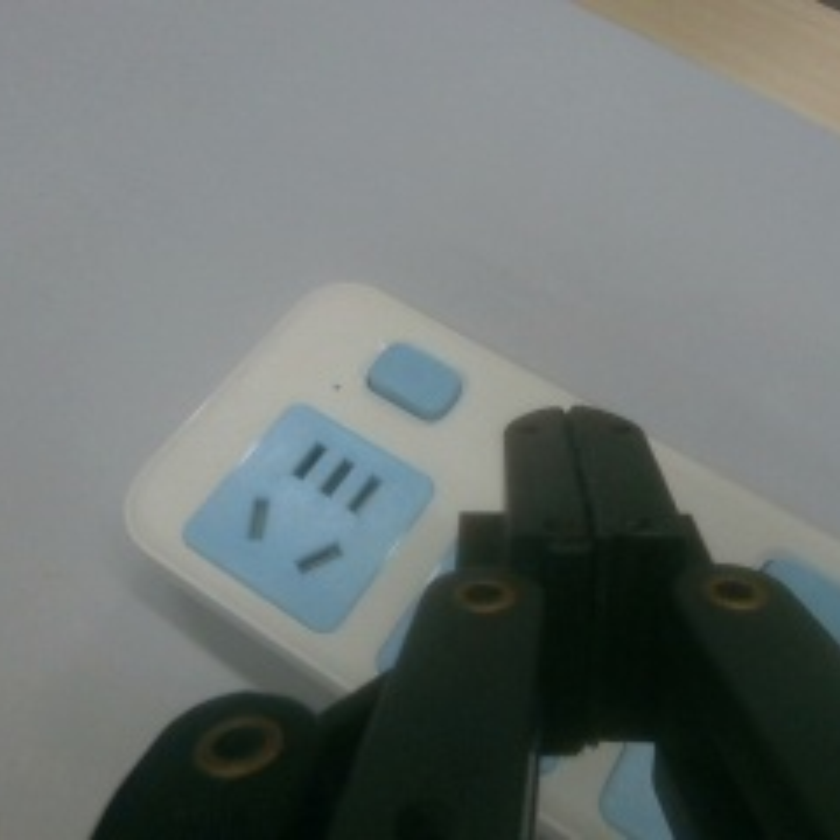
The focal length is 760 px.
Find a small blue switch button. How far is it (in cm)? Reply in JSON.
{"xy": [411, 383], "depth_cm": 15.1}
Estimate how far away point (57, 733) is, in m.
0.146
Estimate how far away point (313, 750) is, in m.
0.057
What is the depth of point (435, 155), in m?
0.226
